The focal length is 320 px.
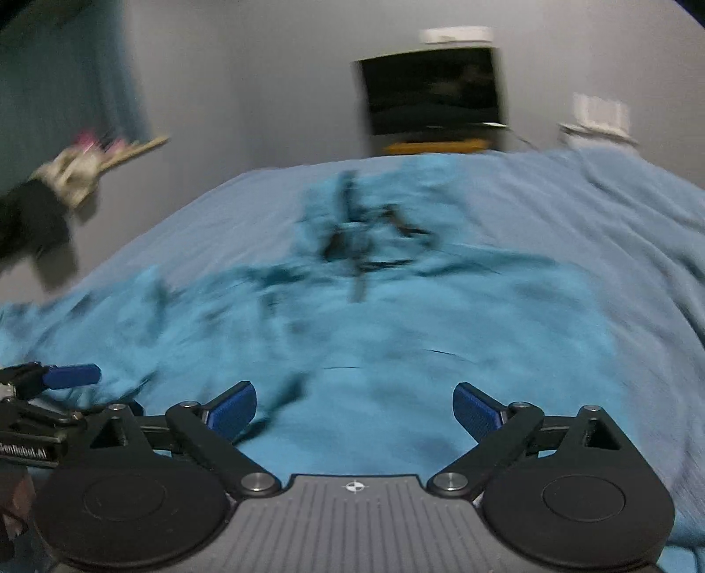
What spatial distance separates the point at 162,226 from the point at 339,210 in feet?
2.40

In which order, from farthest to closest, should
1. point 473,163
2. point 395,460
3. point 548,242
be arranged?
1. point 473,163
2. point 548,242
3. point 395,460

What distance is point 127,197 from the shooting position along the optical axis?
5.093 ft

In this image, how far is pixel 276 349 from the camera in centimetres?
37.4

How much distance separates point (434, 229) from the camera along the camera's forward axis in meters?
0.48

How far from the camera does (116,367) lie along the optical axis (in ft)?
1.11

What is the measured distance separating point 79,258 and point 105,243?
19.4 cm

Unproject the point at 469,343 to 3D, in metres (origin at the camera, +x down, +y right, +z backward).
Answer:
(0.034, 0.114, -0.319)

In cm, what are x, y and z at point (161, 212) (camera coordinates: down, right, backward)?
(-61.1, -122.3, -177.5)

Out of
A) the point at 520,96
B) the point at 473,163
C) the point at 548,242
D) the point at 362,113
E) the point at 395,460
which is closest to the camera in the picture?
the point at 395,460

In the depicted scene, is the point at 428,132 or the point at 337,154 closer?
the point at 428,132

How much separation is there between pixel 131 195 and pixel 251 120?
1102mm

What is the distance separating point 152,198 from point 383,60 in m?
1.57

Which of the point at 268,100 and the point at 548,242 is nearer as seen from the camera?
the point at 548,242

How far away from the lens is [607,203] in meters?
0.49

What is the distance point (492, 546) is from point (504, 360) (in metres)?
0.28

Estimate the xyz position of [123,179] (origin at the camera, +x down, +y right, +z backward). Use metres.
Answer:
(-0.769, -1.375, -1.499)

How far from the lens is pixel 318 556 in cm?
3.9

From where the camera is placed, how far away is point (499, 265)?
394 mm

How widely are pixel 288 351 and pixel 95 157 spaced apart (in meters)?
1.90

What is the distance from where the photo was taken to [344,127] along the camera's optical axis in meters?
1.93

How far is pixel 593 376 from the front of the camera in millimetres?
246

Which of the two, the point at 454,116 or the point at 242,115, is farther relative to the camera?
the point at 242,115
